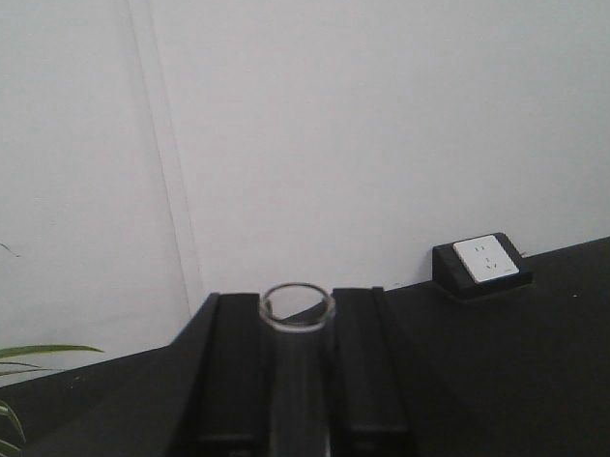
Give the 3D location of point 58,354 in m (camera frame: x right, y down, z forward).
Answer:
(-0.372, 0.189, 0.726)

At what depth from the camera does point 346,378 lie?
0.299 feet

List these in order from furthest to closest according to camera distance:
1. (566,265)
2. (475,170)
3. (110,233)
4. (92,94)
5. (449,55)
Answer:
(566,265) > (475,170) > (449,55) > (110,233) > (92,94)

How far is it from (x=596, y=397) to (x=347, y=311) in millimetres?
619

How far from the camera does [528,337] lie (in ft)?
2.351

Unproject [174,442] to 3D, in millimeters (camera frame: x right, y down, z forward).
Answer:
(-18, 30, 68)

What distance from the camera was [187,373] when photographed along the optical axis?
0.088 meters

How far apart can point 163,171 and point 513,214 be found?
0.639 m

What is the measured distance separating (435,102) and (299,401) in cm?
75.3

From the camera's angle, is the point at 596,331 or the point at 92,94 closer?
the point at 92,94

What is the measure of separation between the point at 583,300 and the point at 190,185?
0.651 m

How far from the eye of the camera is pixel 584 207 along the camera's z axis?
958 mm

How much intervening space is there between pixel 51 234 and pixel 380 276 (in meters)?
0.533

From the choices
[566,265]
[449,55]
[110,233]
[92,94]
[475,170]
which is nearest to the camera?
[92,94]

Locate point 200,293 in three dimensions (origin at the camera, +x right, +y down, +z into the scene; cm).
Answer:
(-16.6, 10.3, 76.1)

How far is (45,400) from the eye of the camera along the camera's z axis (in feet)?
2.215

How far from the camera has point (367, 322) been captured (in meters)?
0.109

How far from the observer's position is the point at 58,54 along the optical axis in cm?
59.5

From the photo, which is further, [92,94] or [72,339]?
[72,339]

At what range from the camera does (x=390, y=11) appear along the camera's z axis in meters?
0.711

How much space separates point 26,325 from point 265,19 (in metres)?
0.557

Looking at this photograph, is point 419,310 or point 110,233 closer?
point 110,233

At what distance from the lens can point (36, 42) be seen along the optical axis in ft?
1.914
